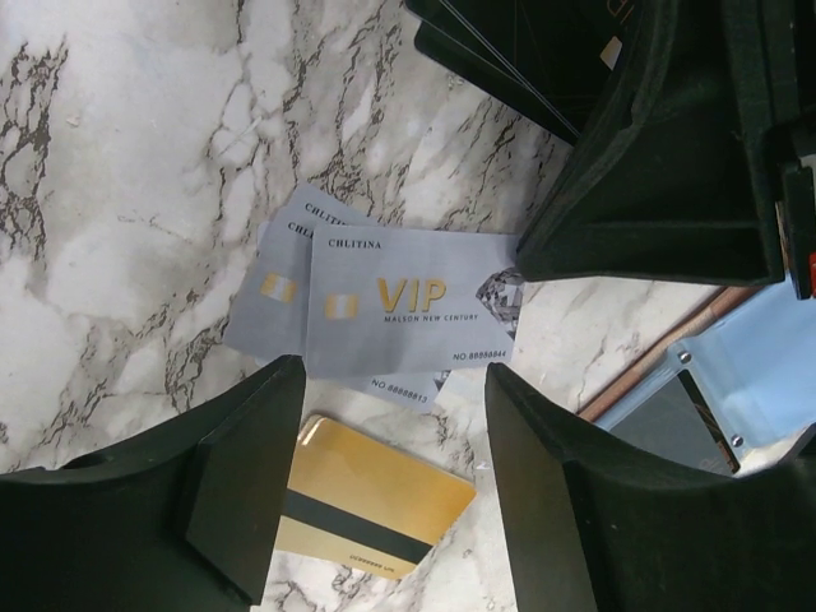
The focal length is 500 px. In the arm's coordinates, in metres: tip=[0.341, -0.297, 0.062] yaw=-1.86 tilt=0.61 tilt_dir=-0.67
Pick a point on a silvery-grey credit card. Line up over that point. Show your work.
Silvery-grey credit card: at (268, 315)
Where the gripper would land: (367, 331)
Error right in the image: about -0.035 m
Error up in the image: about 0.008 m
Image right, in the arm's axes = (cos(yaw), sin(yaw)) = (cos(-1.86), sin(-1.86)) = (-0.285, -0.958)
Image up, in the arm's axes = (-sin(yaw), cos(yaw)) = (0.958, -0.285)
Move = error right * image right + error up * image up = -0.035 * (-0.285, -0.958) + 0.008 * (0.958, -0.285) = (0.018, 0.031) m
New position = tip + move = (0.341, -0.297) + (0.018, 0.031) = (0.359, -0.266) m
Length of the move = sqrt(0.018^2 + 0.031^2) = 0.036 m
Lined up to begin with (within 0.02 m)? 0.036 >= 0.02, so no
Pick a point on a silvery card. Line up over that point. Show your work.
Silvery card: at (403, 300)
Where the gripper would land: (367, 331)
Error right in the image: about 0.014 m
Error up in the image: about 0.010 m
Image right, in the arm's axes = (cos(yaw), sin(yaw)) = (cos(-1.86), sin(-1.86)) = (-0.285, -0.958)
Image up, in the arm's axes = (-sin(yaw), cos(yaw)) = (0.958, -0.285)
Move = error right * image right + error up * image up = 0.014 * (-0.285, -0.958) + 0.010 * (0.958, -0.285) = (0.006, -0.016) m
New position = tip + move = (0.341, -0.297) + (0.006, -0.016) = (0.347, -0.313) m
Length of the move = sqrt(0.006^2 + (-0.016)^2) = 0.017 m
Lined up to begin with (within 0.02 m)? 0.017 < 0.02, so yes
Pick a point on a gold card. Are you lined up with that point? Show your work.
Gold card: at (366, 506)
Where the gripper would land: (367, 331)
Error right in the image: about -0.002 m
Error up in the image: about -0.083 m
Image right, in the arm's axes = (cos(yaw), sin(yaw)) = (cos(-1.86), sin(-1.86)) = (-0.285, -0.958)
Image up, in the arm's axes = (-sin(yaw), cos(yaw)) = (0.958, -0.285)
Move = error right * image right + error up * image up = -0.002 * (-0.285, -0.958) + (-0.083) * (0.958, -0.285) = (-0.079, 0.026) m
New position = tip + move = (0.341, -0.297) + (-0.079, 0.026) = (0.262, -0.271) m
Length of the move = sqrt((-0.079)^2 + 0.026^2) = 0.083 m
Lined up (within 0.02 m)? 0.083 >= 0.02, so no
